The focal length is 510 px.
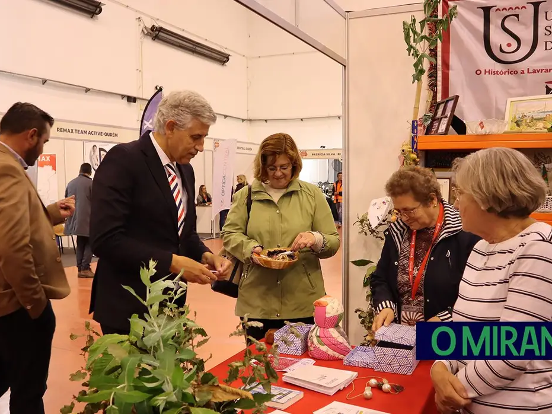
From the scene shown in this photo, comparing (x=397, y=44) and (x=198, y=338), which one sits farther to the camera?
(x=198, y=338)

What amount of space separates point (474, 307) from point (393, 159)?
1.98m

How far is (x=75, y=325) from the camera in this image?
4.93 m

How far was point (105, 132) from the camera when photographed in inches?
344

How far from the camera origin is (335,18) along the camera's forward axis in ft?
10.2

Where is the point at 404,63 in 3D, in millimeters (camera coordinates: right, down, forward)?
(813, -915, 3253)

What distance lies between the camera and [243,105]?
14939mm

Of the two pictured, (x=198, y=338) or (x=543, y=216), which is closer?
(x=543, y=216)

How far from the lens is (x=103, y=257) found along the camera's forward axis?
1.81 m

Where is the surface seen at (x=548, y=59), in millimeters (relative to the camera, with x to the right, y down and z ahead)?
(1570, -849, 2971)

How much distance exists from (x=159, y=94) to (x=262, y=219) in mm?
1892

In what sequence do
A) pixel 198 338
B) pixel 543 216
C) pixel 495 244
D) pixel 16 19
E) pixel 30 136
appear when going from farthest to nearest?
pixel 16 19
pixel 198 338
pixel 543 216
pixel 30 136
pixel 495 244

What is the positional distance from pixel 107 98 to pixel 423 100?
8250 millimetres

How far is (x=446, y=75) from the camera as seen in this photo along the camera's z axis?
10.3 ft

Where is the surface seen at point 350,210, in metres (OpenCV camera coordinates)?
(0.50, 0.02, 3.43)

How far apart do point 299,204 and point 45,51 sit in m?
7.82

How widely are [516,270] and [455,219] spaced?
2.64 feet

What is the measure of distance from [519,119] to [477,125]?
27 centimetres

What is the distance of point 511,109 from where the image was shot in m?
2.95

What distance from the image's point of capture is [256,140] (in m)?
15.3

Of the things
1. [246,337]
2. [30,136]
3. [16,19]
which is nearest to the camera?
[246,337]

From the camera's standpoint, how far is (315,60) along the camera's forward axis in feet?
46.9

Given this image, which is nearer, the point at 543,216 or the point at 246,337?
the point at 246,337
